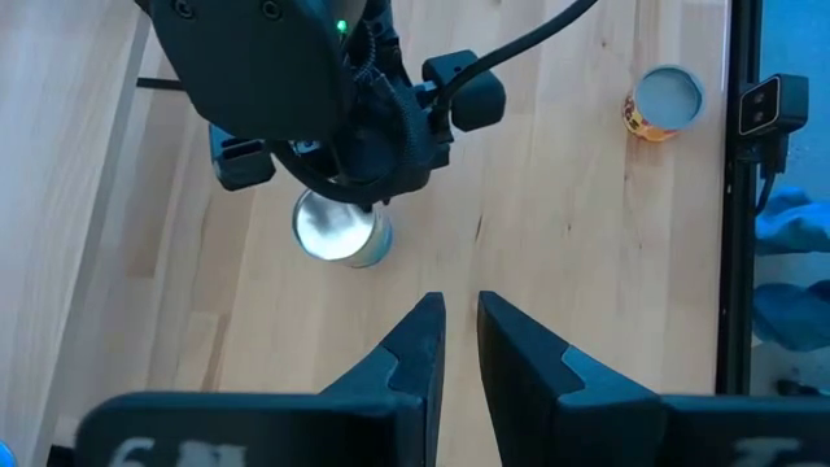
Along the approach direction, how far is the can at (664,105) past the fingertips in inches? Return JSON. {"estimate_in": 12.6}
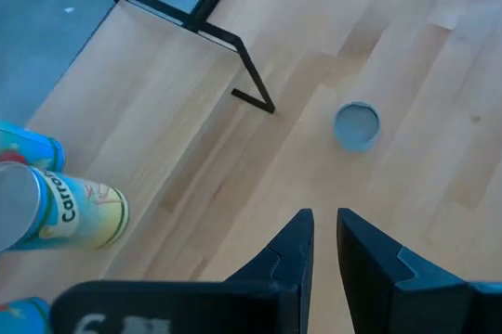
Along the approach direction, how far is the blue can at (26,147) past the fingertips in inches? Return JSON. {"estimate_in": 7.4}
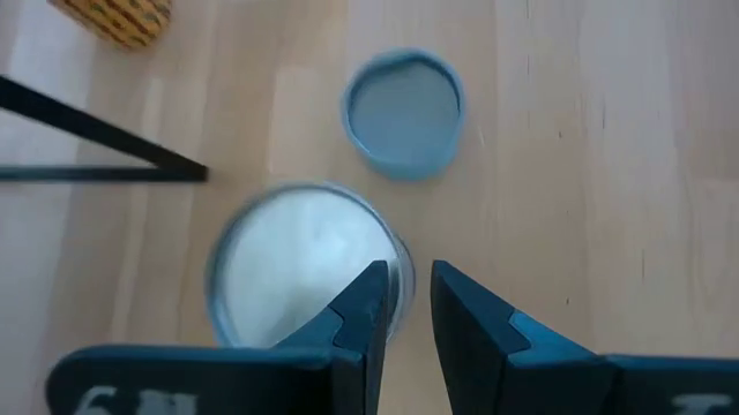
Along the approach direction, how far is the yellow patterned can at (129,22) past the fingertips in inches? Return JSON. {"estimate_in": 6.9}
